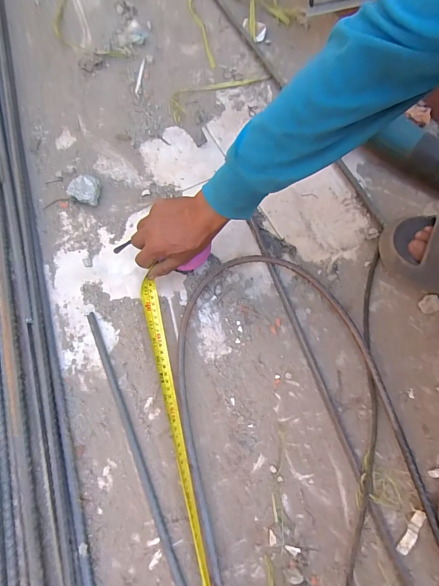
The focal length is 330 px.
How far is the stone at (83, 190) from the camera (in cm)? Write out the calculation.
Edges: (66, 190), (100, 190)
Actual span ≈ 5.8 cm
Span in the image = 100 - 66 = 34 px
Depth = focal length × actual span / span in the image = 330 × 5.8 / 34 = 56.3 cm
